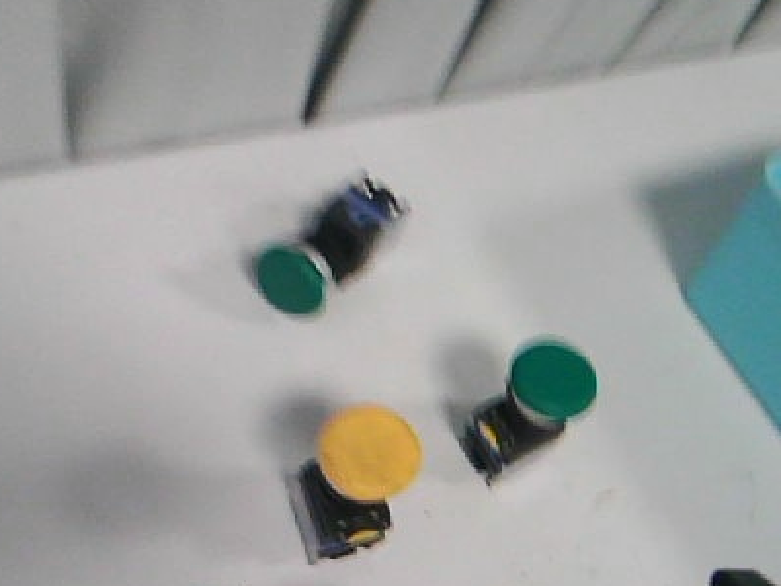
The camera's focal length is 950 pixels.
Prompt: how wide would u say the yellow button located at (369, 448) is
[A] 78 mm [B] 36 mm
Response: [B]

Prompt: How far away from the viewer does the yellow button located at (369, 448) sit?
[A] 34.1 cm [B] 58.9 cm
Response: [A]

